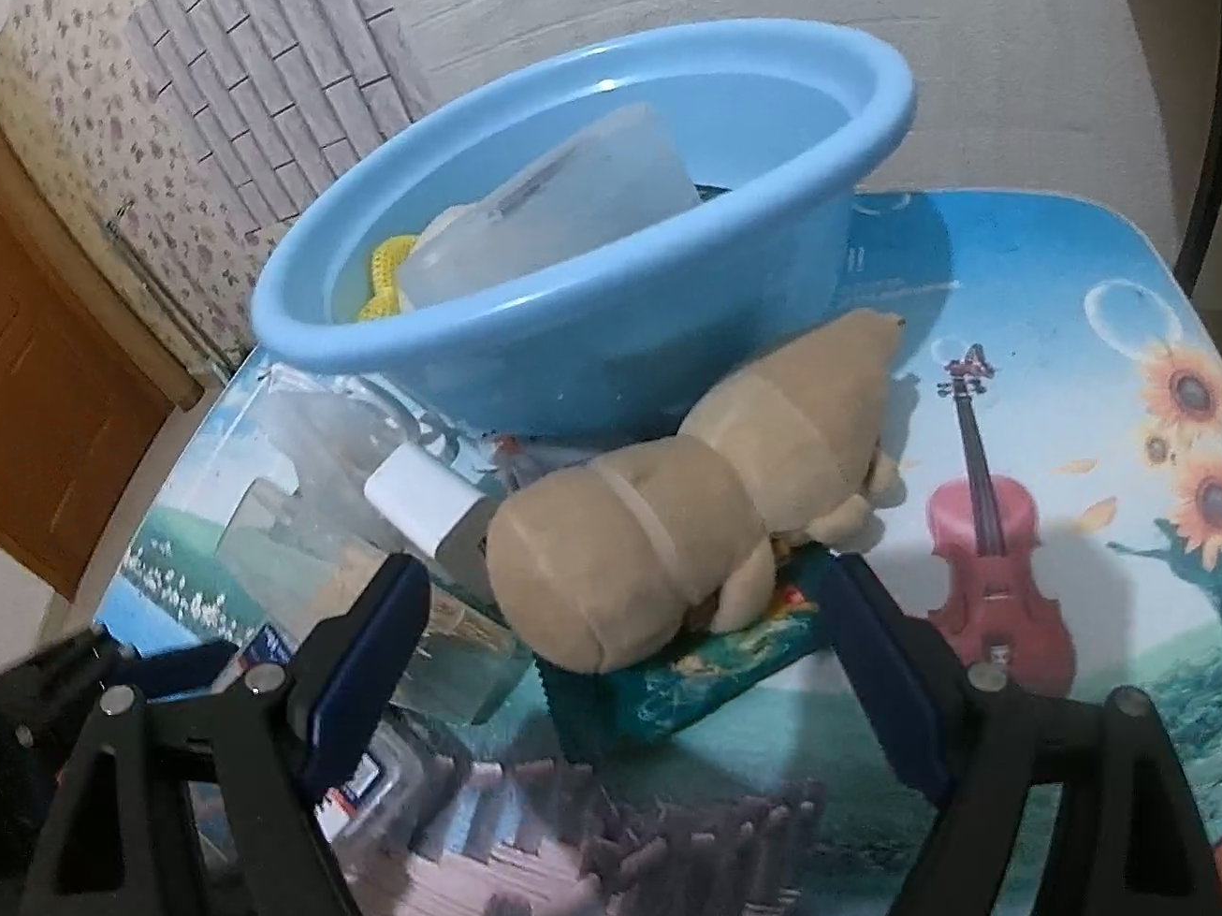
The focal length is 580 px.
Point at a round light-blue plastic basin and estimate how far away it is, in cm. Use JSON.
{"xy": [632, 329], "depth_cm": 13.7}
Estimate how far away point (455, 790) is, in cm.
13.2
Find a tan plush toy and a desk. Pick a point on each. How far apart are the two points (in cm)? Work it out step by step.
Tan plush toy: at (724, 512), depth ≈ 11.9 cm
Desk: at (1099, 613), depth ≈ 10.8 cm
Offset across the image ≈ 11.2 cm
Depth offset = 11.9 − 10.8 = 1.1 cm
Straight-line distance = √(offset across the image² + depth offset²) = √(11.2² + 1.1²) = 11.3 cm
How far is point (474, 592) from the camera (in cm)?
16.4
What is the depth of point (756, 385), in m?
0.132
